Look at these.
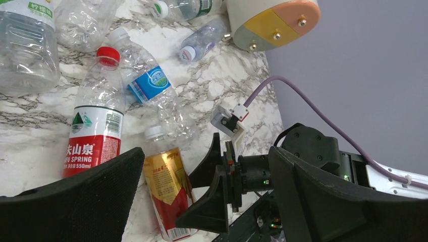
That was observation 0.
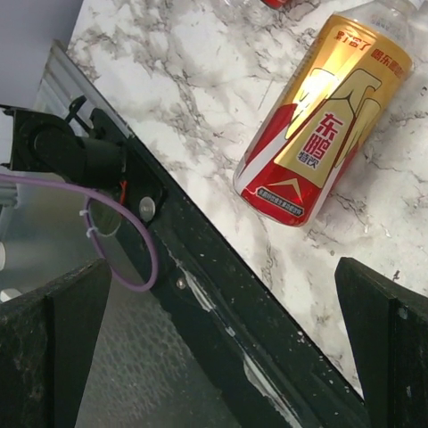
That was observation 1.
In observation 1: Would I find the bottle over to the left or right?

right

